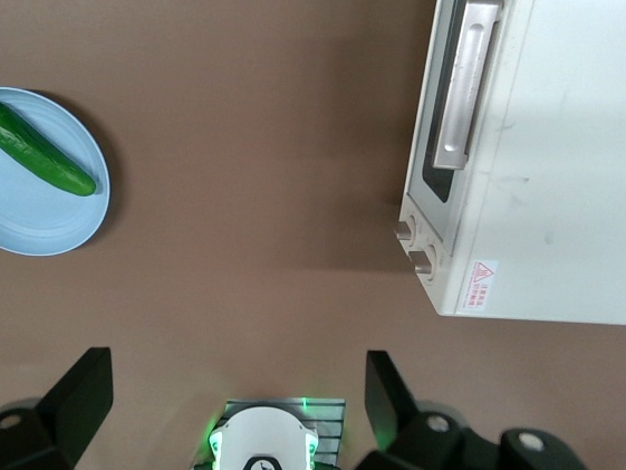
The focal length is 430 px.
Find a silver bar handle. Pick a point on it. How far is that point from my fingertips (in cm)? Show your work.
Where the fingertips would meet: at (246, 350), depth ≈ 15.5 cm
Silver bar handle: at (466, 83), depth ≈ 34.0 cm
Ahead = object depth - fingertip depth = 34.0 - 15.5 = 18.5 cm
Right of the fingertips ≈ 16.3 cm
Down from the fingertips ≈ -14.8 cm
Straight-line distance = √(ahead² + right² + down²) = √(18.5² + 16.3² + (-14.8)²) = 28.8 cm
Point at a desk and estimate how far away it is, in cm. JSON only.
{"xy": [247, 102], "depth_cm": 53.2}
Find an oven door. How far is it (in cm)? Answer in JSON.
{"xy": [455, 102], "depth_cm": 34.6}
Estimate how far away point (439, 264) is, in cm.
41.7
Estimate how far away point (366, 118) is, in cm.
54.1
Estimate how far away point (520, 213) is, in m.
0.363
